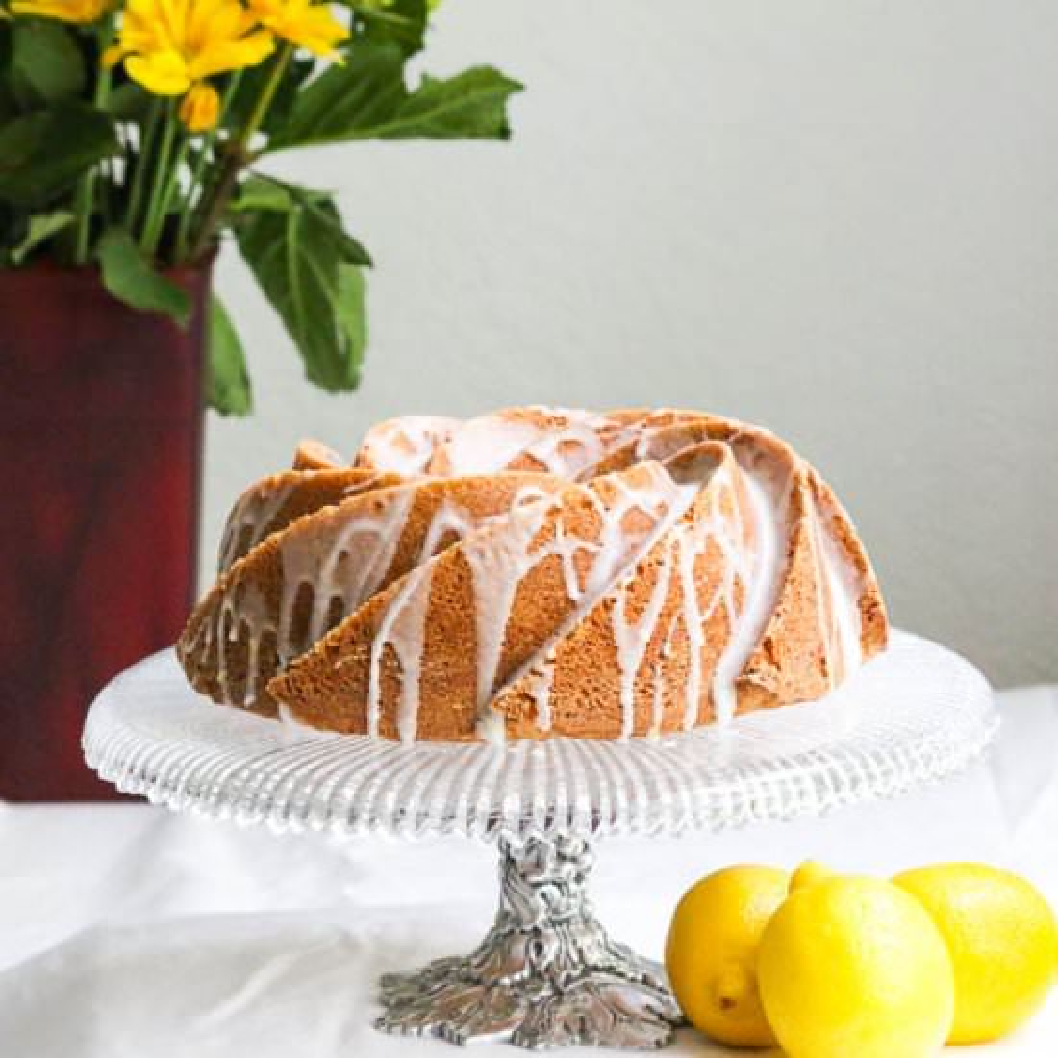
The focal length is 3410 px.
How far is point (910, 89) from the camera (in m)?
2.17
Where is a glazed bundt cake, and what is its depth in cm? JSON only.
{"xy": [535, 581], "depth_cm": 114.5}
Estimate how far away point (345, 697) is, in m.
1.14
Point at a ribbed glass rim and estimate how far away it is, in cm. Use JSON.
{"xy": [545, 778], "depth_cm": 110.4}
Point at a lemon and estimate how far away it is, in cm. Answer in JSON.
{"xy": [724, 951], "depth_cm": 116.8}
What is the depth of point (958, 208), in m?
2.19
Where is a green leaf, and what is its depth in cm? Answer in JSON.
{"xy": [395, 106], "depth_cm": 167.6}
